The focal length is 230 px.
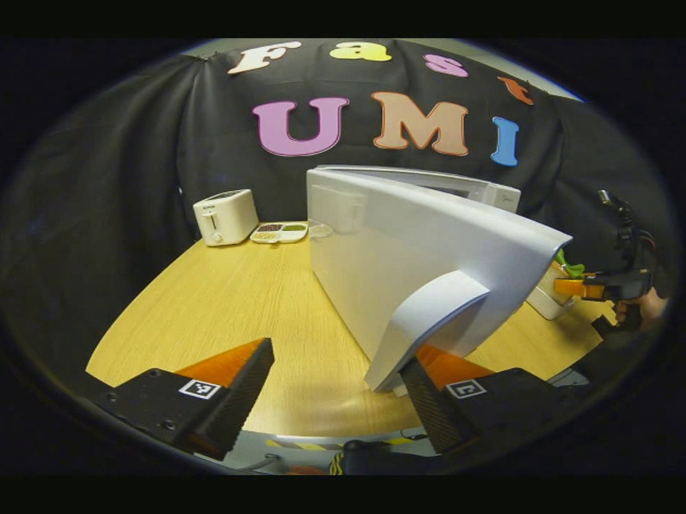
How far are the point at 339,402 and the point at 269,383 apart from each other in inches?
3.30

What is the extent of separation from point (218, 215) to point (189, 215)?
0.348 m

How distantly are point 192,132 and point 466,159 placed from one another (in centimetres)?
97.4

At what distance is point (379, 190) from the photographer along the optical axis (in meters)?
0.157

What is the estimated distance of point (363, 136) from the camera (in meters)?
0.623

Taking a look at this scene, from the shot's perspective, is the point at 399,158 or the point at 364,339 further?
the point at 399,158

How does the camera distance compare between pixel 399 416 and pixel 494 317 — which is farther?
pixel 399 416

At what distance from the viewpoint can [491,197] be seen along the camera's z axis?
1.207 feet

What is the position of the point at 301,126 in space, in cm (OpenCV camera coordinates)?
(-12.4, -46.5, 59.9)

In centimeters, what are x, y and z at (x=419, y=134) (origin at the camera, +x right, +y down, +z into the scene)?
(25.5, -45.5, 61.7)

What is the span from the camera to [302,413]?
0.594 feet

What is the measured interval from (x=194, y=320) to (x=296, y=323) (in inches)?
6.78

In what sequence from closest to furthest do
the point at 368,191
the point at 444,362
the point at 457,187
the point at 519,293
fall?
the point at 519,293
the point at 444,362
the point at 368,191
the point at 457,187

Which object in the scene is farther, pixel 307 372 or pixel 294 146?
pixel 294 146

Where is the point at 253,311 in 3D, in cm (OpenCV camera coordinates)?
(-14.4, 10.0, 33.9)

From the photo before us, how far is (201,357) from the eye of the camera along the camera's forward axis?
0.234 metres

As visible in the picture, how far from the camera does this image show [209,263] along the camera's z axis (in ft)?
1.587

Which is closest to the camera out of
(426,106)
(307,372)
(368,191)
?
(368,191)

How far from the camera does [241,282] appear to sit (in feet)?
1.373

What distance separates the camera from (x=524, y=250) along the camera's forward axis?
0.067 m

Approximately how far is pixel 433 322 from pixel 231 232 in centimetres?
58.9

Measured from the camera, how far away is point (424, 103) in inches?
21.78

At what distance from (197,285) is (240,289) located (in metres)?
0.103
